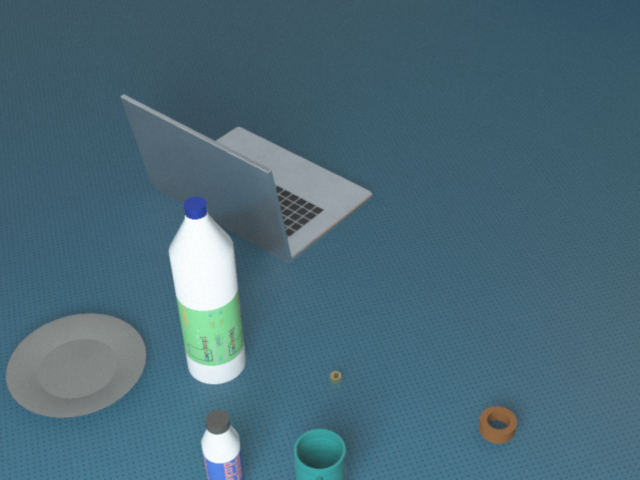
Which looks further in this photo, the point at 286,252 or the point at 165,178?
the point at 165,178

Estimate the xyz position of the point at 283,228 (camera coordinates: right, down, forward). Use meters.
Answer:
(-0.059, -0.019, 1.633)

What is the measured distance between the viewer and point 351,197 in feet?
5.932

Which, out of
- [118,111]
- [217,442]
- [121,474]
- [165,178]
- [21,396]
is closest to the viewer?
[217,442]

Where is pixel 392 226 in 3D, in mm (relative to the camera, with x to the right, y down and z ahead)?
(127, -24, 1763)

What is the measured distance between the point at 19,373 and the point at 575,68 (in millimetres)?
1301

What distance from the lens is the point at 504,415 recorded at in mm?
1425

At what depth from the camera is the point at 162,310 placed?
1621 millimetres

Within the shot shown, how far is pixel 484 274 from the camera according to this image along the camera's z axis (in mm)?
1666

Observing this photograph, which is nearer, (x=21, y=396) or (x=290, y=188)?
(x=21, y=396)

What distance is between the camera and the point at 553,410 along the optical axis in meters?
1.448

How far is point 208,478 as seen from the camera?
1329 millimetres

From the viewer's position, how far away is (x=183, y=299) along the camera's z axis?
1401 millimetres

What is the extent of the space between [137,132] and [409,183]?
0.500m

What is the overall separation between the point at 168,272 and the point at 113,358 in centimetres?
20.5

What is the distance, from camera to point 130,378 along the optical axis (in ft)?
4.911

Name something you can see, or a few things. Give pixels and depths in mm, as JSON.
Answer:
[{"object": "laptop", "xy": [245, 182], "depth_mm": 1605}]

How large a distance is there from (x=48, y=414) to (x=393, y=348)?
520 mm
